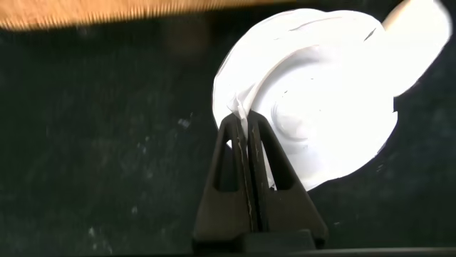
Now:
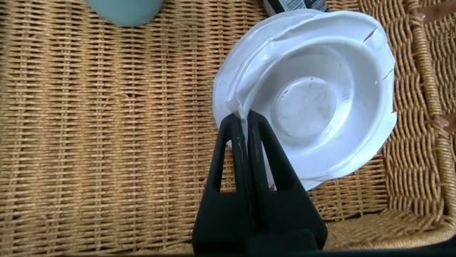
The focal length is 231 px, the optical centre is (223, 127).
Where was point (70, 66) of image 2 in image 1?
out of view
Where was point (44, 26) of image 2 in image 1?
out of view
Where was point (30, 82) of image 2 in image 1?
out of view
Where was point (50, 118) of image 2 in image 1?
out of view
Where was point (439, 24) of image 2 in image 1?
out of view
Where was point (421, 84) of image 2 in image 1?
out of view
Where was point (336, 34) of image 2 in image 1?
moved
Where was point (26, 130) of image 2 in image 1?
out of view
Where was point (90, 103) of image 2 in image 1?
out of view
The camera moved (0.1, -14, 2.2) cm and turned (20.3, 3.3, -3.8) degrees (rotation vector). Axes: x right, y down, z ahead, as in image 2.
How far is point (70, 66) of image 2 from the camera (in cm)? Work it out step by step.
In image 1: out of view, so can't triangulate
Estimated depth ≈ 20.3 cm
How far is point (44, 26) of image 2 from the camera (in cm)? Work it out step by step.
In image 1: out of view, so can't triangulate
Estimated depth ≈ 20.2 cm
